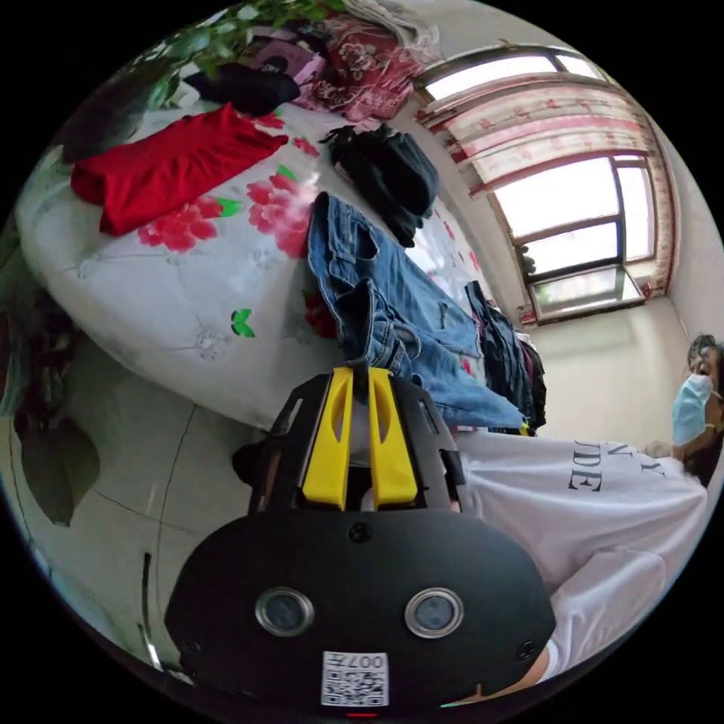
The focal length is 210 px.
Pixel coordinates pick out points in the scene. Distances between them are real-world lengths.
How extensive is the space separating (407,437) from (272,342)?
0.660 feet

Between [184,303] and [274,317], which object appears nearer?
[184,303]

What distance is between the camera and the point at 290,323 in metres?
0.25

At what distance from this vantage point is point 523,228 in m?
1.45

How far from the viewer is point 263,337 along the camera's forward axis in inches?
8.75

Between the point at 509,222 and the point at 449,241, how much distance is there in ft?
4.11

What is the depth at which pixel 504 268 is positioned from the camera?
1695 mm

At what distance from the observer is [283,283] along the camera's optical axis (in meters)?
0.25

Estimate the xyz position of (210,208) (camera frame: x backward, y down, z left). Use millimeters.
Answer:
(-181, -205, 198)

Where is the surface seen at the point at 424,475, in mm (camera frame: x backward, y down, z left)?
(-66, 37, -21)

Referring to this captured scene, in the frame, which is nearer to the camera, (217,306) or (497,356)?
(217,306)

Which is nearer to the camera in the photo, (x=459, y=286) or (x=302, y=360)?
(x=302, y=360)

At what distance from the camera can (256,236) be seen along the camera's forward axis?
0.751 feet

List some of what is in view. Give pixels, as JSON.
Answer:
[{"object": "bed", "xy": [151, 294]}, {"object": "blue jeans", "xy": [392, 309]}]

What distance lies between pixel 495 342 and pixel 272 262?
3.494 feet

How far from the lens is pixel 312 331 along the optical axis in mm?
273

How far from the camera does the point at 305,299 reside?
0.27m

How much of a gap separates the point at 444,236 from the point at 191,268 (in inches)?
44.21
